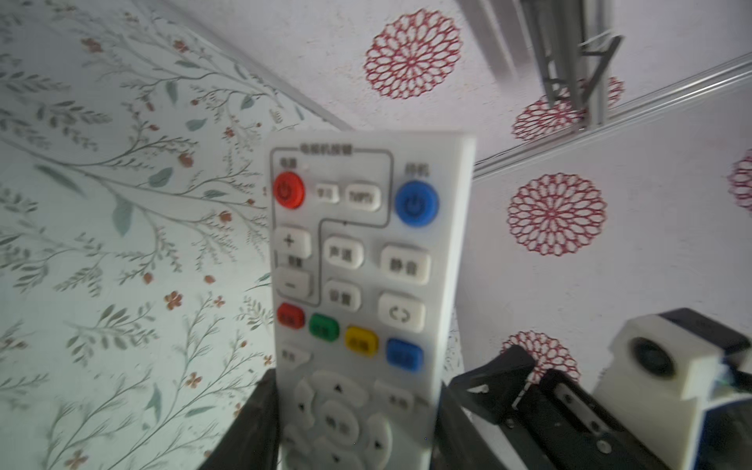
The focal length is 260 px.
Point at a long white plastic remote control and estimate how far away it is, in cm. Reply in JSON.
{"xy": [372, 193], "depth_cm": 5.9}
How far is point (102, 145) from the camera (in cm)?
25.9
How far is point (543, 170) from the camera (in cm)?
72.4
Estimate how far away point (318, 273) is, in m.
0.07
